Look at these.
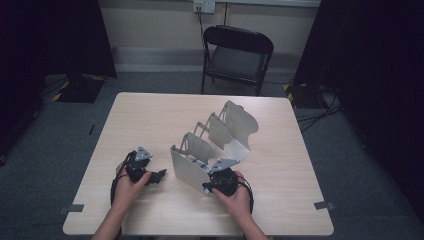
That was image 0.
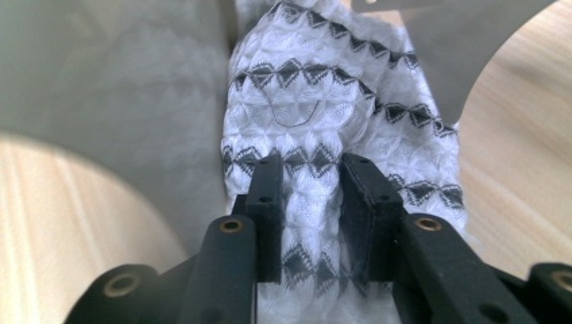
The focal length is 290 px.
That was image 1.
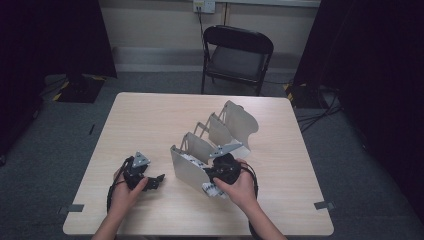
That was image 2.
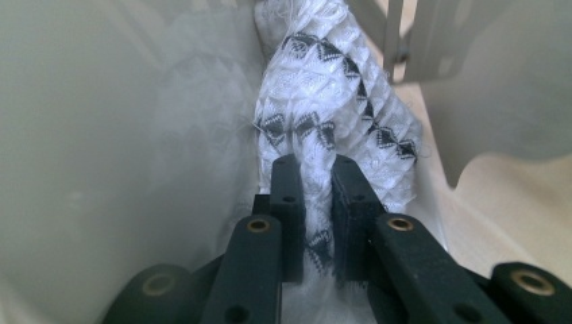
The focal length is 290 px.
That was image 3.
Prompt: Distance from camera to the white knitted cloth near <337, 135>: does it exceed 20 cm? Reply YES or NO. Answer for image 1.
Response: NO

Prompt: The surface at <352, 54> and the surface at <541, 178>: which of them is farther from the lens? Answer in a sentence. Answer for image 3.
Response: The surface at <541, 178> lies farther out.

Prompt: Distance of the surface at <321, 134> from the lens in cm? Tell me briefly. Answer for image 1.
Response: Roughly 10.1 cm from the viewpoint.

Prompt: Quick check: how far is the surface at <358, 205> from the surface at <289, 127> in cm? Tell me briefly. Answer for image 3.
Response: Approximately 3.9 cm.

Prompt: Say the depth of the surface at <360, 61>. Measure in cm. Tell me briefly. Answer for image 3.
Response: Roughly 10.9 cm from the viewpoint.

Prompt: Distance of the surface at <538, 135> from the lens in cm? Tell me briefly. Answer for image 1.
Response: Roughly 12.7 cm from the viewpoint.

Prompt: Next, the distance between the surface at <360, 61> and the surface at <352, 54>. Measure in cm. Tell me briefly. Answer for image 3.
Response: Roughly 0.4 cm in a straight line.

